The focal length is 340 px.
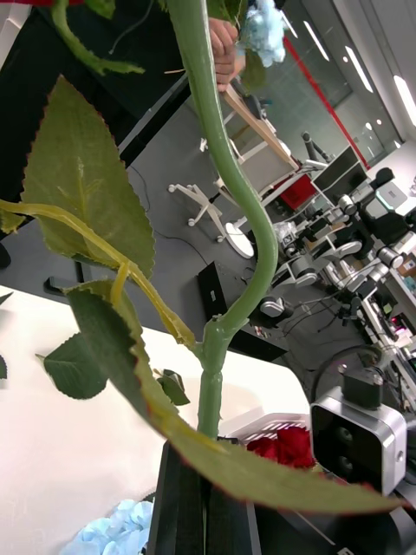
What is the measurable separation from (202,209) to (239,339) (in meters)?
1.43

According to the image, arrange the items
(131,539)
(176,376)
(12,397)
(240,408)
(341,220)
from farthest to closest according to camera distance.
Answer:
(341,220)
(240,408)
(176,376)
(12,397)
(131,539)

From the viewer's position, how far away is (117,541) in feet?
1.08

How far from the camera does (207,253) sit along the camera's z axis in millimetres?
2997

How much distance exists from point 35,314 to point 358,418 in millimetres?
427

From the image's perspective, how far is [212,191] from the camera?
13.858 ft

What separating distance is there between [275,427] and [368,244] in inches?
73.82

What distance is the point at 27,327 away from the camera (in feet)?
1.45

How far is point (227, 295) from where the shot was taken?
7.730ft

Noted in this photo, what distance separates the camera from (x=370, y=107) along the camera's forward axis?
544.8 cm

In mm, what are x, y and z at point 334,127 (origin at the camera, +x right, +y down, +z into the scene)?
(2114, -2476, 5577)

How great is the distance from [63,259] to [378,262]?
1.80 m

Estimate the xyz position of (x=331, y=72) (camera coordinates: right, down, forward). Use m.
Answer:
(1.904, -3.121, 5.111)

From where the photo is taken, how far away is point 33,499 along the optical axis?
336 millimetres

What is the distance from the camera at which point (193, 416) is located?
571 mm

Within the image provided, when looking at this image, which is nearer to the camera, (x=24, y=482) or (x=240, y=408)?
(x=24, y=482)

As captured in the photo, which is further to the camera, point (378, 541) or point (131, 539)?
point (131, 539)

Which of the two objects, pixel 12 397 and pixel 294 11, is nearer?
pixel 12 397

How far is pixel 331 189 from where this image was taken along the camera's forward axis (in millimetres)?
3028

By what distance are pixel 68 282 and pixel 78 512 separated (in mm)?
1336

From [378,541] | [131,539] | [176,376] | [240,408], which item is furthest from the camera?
[240,408]

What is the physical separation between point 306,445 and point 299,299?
3.40 metres

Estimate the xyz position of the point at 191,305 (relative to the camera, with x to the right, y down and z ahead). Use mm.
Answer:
(-101, 190, 2305)
